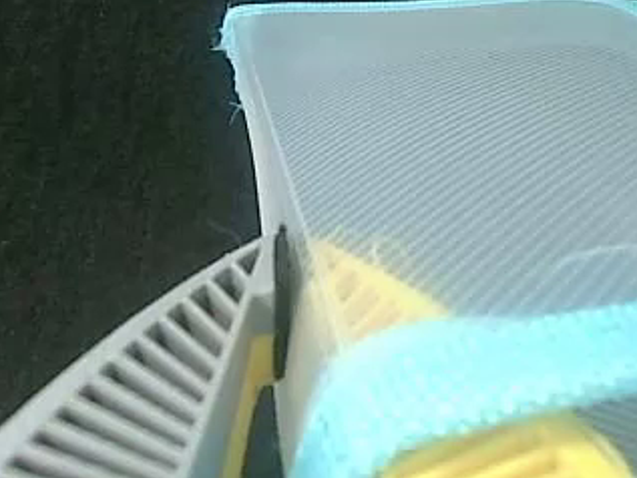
Roughly how far is point x=167, y=103 from point x=155, y=248 in the actual scene?
A) 3.3 cm
B) 5.0 cm
B
I want to know how far point x=1, y=378 is from the camera.
A) 26.2 cm
B) 203.8 cm
C) 51.9 cm
D) 102.8 cm
A
Distance of point x=31, y=137 from the lens?
A) 61.5 cm
B) 29.2 cm
C) 13.9 cm
D) 6.6 cm
B
Work out how far point x=228, y=107 is from point x=31, y=137.
A) 6.2 cm
B) 9.7 cm
A
